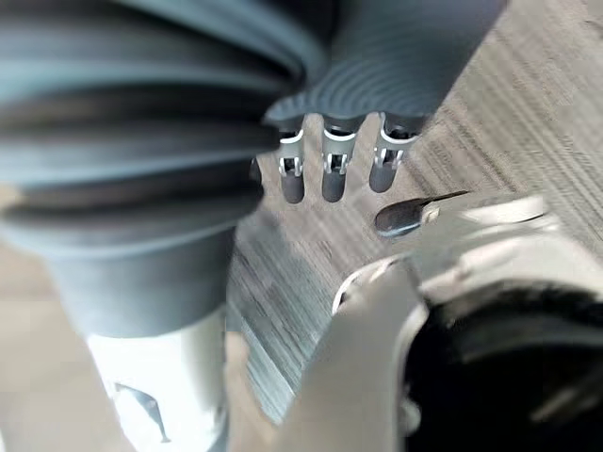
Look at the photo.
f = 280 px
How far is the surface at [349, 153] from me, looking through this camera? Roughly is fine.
The depth is 17 centimeters.
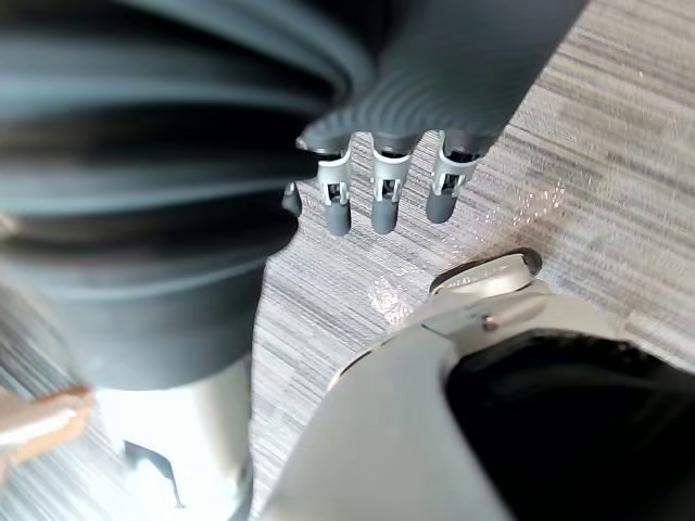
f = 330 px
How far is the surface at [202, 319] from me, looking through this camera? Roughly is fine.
The depth is 7 centimeters.
